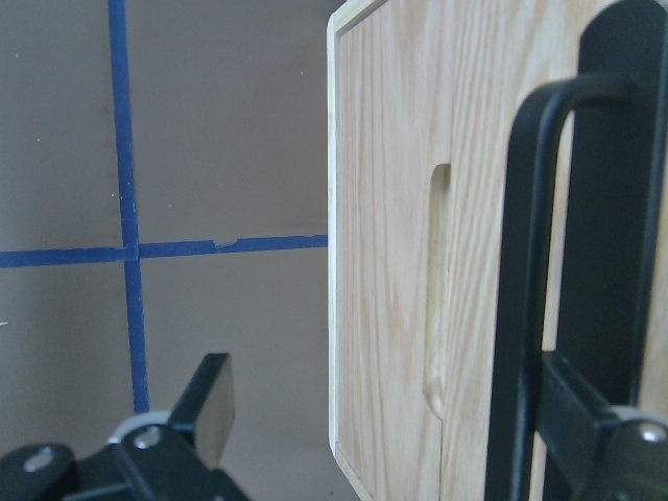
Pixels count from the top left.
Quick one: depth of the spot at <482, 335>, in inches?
8in, roughly.

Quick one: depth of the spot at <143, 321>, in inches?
13in, roughly.

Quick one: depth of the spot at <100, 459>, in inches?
4in, roughly.

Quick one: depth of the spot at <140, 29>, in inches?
12in, roughly.

